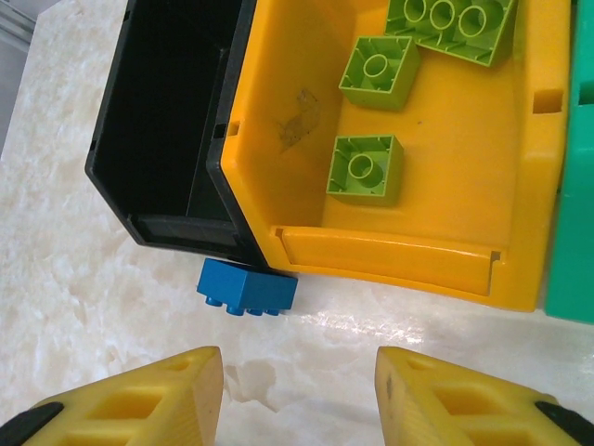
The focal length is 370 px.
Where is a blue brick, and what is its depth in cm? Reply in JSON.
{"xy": [248, 287], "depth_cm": 18.4}
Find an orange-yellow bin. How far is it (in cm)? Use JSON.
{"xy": [445, 252], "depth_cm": 13.5}
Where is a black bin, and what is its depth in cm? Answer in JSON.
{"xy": [168, 111], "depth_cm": 26.3}
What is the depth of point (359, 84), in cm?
20.2
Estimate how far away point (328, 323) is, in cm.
20.5
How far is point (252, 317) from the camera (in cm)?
23.3
